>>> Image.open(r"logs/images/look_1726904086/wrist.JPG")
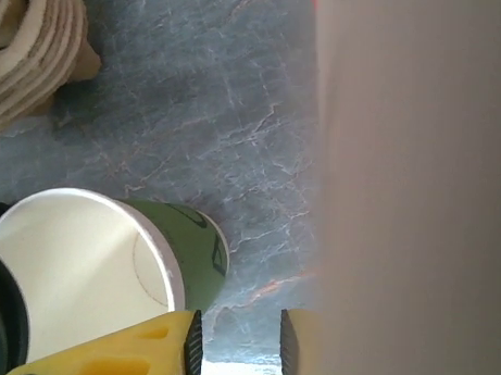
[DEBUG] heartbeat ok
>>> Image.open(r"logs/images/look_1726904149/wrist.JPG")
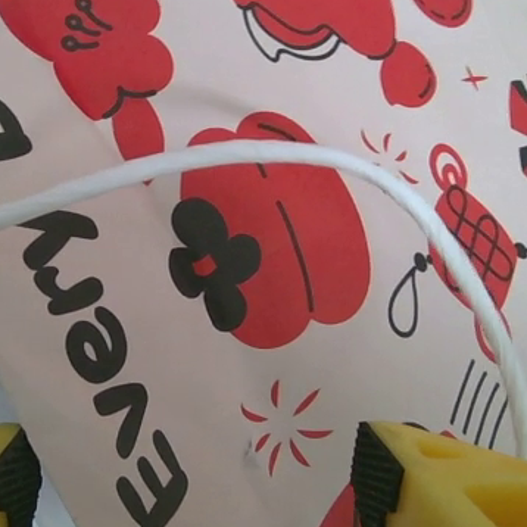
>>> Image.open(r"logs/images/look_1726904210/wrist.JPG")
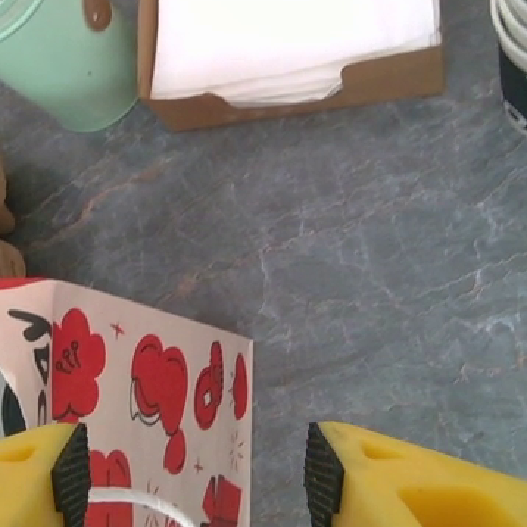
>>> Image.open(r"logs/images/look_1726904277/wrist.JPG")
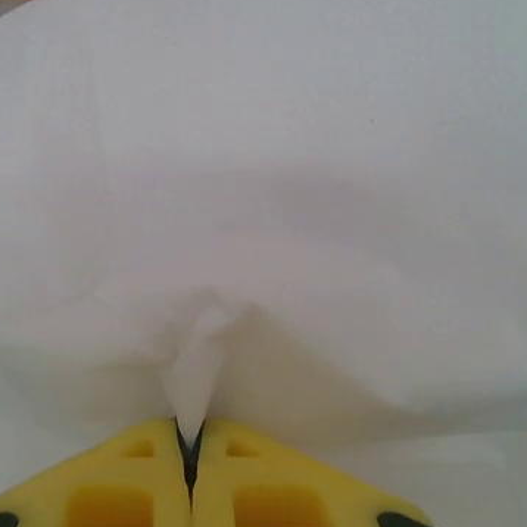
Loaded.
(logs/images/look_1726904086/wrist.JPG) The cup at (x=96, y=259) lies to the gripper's left.
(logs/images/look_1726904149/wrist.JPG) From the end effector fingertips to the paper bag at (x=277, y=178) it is 70 millimeters.
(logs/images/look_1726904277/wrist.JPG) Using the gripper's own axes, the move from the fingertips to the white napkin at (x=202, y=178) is 1 millimeter to the right, 32 millimeters up and 39 millimeters forward.
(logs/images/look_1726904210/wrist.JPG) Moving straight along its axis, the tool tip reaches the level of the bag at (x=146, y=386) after 132 millimeters.
